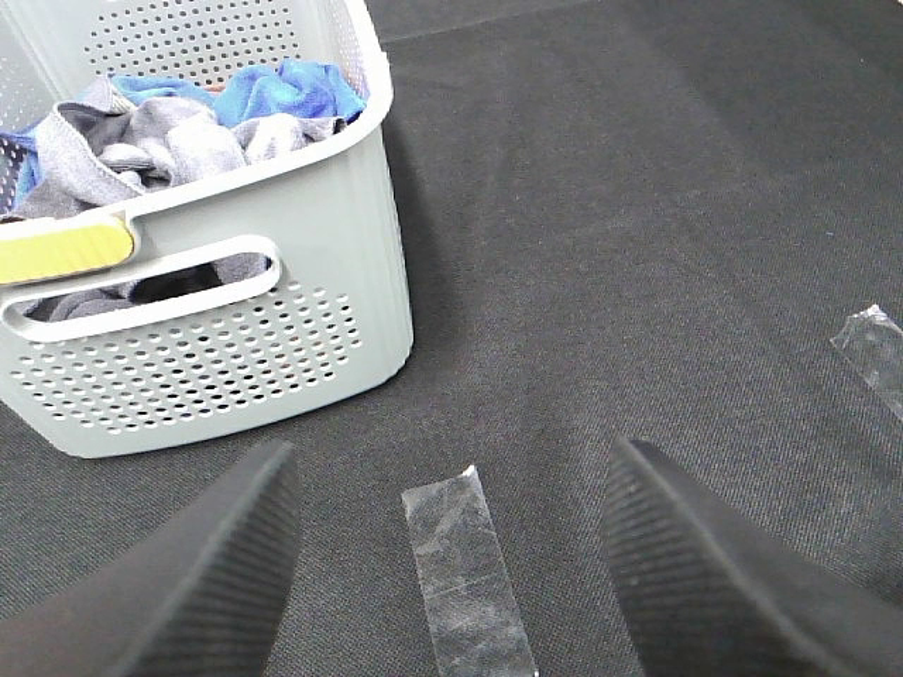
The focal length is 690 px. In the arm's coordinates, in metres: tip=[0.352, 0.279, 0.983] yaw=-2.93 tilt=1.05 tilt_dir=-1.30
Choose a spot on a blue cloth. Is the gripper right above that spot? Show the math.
Blue cloth: pixel (288, 89)
Going straight down, the gripper lands: below the image
Error right in the image ≈ -0.127 m
Error up in the image ≈ 0.385 m
Image right, in the arm's axes = (cos(yaw), sin(yaw)) = (cos(-2.93), sin(-2.93)) = (-0.978, -0.210)
Image up, in the arm's axes = (-sin(yaw), cos(yaw)) = (0.210, -0.978)
Move = error right · image right + error up · image up = -0.127 · (-0.978, -0.210) + 0.385 · (0.210, -0.978) = (0.205, -0.350) m
Goal = tip + move = (0.352, 0.279) + (0.205, -0.350) = (0.557, -0.071) m
Length of the move = √(0.205² + (-0.350)²) = 0.406 m
Lined up (within 0.02 m)? 0.406 ≥ 0.02, so no
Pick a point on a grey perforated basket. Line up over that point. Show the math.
Grey perforated basket: pixel (226, 351)
Going straight down, the gripper lands: below the image
Error right in the image ≈ -0.127 m
Error up in the image ≈ 0.157 m
Image right, in the arm's axes = (cos(yaw), sin(yaw)) = (cos(-2.93), sin(-2.93)) = (-0.978, -0.210)
Image up, in the arm's axes = (-sin(yaw), cos(yaw)) = (0.210, -0.978)
Move = error right · image right + error up · image up = -0.127 · (-0.978, -0.210) + 0.157 · (0.210, -0.978) = (0.157, -0.127) m
Goal = tip + move = (0.352, 0.279) + (0.157, -0.127) = (0.509, 0.152) m
Length of the move = √(0.157² + (-0.127)²) = 0.202 m
Lined up already (within 0.02 m)? 0.202 ≥ 0.02, so no
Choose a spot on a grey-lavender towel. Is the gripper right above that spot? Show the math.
Grey-lavender towel: pixel (162, 141)
Going straight down, the gripper lands: below the image
Error right in the image ≈ -0.188 m
Error up in the image ≈ 0.303 m
Image right, in the arm's axes = (cos(yaw), sin(yaw)) = (cos(-2.93), sin(-2.93)) = (-0.978, -0.210)
Image up, in the arm's axes = (-sin(yaw), cos(yaw)) = (0.210, -0.978)
Move = error right · image right + error up · image up = -0.188 · (-0.978, -0.210) + 0.303 · (0.210, -0.978) = (0.247, -0.257) m
Goal = tip + move = (0.352, 0.279) + (0.247, -0.257) = (0.599, 0.022) m
Length of the move = √(0.247² + (-0.257)²) = 0.356 m
Lined up (within 0.02 m)? 0.356 ≥ 0.02, so no
